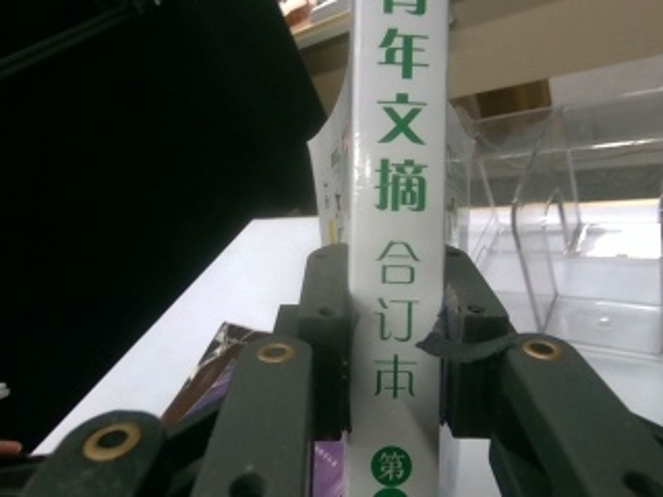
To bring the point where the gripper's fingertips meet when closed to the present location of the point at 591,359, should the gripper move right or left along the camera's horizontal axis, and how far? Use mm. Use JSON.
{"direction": "right", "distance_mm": 172}

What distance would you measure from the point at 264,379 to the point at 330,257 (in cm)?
4.3

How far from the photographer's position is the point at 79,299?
1.29 metres

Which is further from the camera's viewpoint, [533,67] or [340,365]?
[533,67]

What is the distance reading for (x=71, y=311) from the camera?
127.6 cm

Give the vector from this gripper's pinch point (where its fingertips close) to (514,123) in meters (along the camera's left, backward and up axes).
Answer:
(-0.146, -0.270, 0.115)

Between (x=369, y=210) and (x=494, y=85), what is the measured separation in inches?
65.73

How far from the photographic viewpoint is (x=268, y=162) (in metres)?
1.79

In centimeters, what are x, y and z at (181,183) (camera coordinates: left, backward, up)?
(51.7, -156.7, 22.5)

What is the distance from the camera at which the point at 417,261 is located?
8.6cm

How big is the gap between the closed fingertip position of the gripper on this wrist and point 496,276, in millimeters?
335

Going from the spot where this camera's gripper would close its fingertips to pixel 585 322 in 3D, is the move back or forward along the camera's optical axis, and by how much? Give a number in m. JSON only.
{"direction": "forward", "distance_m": 0.223}

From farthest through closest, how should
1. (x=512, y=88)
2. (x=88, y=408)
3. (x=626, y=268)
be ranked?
(x=512, y=88) > (x=88, y=408) > (x=626, y=268)

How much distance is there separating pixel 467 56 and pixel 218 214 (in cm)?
104.9

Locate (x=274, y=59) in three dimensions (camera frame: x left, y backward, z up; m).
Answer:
(0.194, -1.541, 0.647)

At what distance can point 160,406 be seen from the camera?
476 millimetres

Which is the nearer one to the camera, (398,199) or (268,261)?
(398,199)

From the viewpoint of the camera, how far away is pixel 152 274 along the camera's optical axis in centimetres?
148.5

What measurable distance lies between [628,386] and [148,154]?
1471 millimetres

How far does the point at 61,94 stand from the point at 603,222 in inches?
53.52

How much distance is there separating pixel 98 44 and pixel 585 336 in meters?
1.48

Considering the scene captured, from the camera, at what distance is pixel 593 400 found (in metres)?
0.06

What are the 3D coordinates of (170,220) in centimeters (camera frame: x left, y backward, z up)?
(54.3, -154.0, 9.4)

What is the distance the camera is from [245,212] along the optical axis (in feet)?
5.95

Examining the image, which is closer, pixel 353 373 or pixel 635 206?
pixel 353 373

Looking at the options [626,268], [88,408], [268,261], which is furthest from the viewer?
[268,261]

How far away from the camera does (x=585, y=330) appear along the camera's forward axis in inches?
12.96
